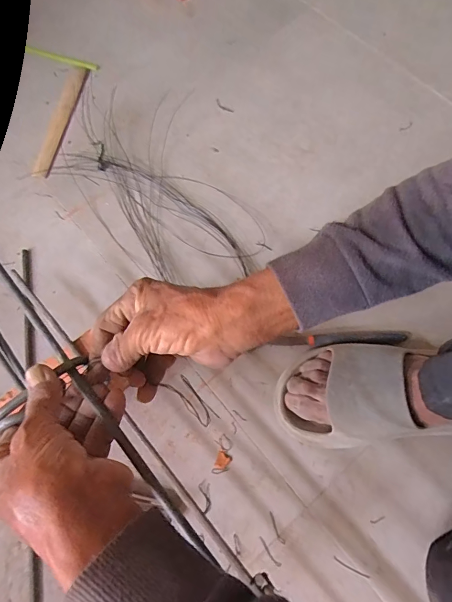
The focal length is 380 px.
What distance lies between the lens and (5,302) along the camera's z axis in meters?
0.535

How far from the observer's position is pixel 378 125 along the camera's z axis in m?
0.614

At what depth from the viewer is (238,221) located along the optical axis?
1.836 feet

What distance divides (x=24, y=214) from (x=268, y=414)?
45.8cm

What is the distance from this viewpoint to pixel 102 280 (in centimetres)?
53.7

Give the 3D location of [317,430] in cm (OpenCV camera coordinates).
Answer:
(10.5, 14.9, 43.6)

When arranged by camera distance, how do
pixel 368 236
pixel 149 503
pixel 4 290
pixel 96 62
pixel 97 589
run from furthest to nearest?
pixel 96 62 > pixel 4 290 > pixel 149 503 > pixel 368 236 > pixel 97 589

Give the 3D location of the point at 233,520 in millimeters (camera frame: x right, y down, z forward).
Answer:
(9, 246, 426)

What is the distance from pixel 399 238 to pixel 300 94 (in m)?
0.490

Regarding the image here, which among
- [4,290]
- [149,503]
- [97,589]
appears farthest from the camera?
[4,290]

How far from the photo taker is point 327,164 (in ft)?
1.935

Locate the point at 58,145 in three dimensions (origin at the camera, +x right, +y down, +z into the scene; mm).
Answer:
(-268, -248, 608)

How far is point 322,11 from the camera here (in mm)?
710

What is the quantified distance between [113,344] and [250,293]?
0.370 ft

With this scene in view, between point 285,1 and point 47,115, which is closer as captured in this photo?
point 47,115

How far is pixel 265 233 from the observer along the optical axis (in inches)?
21.62

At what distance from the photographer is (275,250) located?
21.30 inches

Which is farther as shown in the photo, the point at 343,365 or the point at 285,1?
the point at 285,1

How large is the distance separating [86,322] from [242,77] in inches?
19.26

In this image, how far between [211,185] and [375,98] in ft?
1.027

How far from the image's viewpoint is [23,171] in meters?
0.596

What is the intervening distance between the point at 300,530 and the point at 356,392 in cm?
16.8

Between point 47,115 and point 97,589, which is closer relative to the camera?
point 97,589
